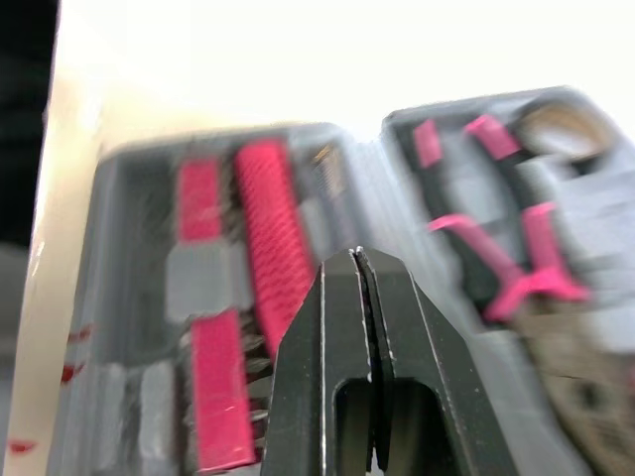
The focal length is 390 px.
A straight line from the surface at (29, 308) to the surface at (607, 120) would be 287 millimetres long.
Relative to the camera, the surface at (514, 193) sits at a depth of 168 millimetres.
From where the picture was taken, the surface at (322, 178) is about 182 millimetres away.
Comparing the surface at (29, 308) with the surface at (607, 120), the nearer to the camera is the surface at (29, 308).
